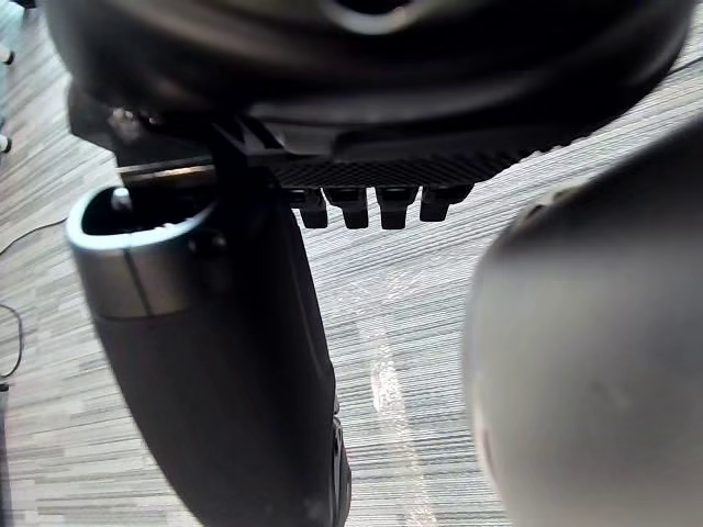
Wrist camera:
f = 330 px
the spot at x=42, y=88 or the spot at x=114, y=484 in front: The spot at x=114, y=484.
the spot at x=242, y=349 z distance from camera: 5.3cm.
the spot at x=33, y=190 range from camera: 101.3cm.
